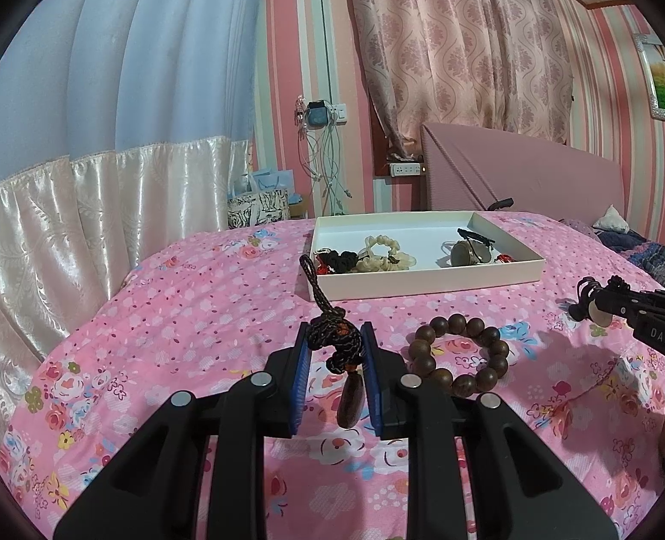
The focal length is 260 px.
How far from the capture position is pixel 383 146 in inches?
43.82

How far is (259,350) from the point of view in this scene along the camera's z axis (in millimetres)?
234

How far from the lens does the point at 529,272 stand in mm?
287

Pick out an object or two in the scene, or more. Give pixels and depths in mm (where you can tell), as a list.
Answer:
- brown teardrop bead (349, 404): 107 mm
- white tray (425, 288): 296 mm
- padded headboard (519, 172): 1058 mm
- dark braided cord pendant (335, 339)
- brown bead bracelet (462, 354)

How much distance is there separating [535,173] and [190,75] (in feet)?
5.22

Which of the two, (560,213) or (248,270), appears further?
(560,213)

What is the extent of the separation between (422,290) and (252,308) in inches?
7.89

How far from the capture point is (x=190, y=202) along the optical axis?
600 millimetres

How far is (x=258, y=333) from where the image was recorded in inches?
10.10

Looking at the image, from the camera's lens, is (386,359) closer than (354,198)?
Yes

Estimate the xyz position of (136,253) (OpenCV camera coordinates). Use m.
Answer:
(-0.415, -0.032, 0.447)

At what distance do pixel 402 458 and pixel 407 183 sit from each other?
1.23 metres

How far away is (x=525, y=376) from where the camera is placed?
6.44 inches

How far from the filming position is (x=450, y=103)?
3.298 feet

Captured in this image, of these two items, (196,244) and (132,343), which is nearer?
(132,343)

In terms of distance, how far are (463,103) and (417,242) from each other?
41.81 inches

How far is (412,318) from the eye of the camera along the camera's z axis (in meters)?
0.26

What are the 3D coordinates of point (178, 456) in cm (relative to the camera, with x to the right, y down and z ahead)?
(-3.5, 4.3, 4.1)
